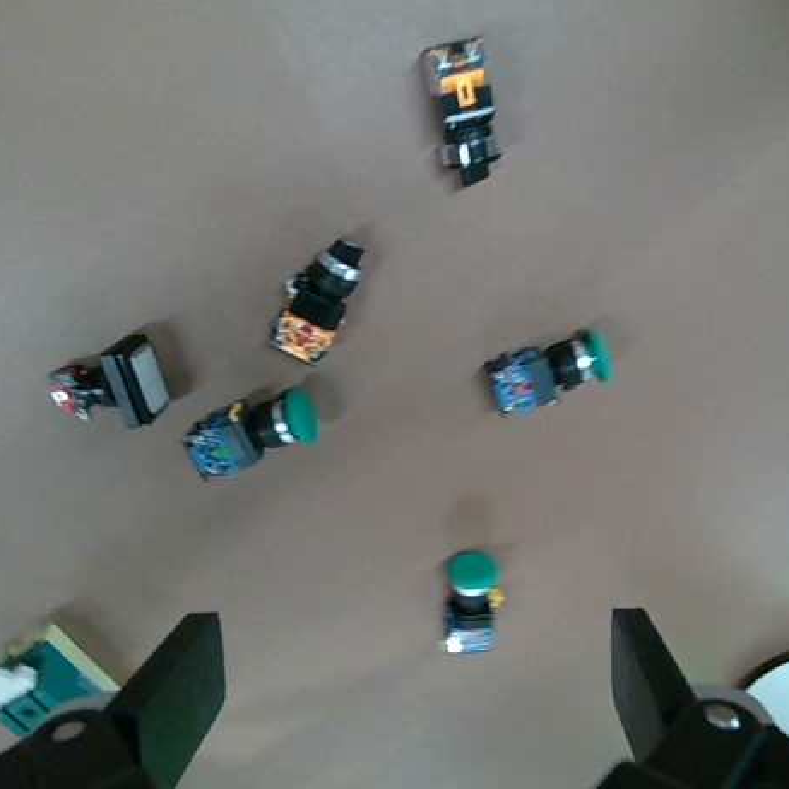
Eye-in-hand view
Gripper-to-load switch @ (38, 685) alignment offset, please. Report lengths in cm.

left by 27.8 and down by 18.2

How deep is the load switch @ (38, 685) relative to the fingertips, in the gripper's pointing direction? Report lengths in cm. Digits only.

27.1

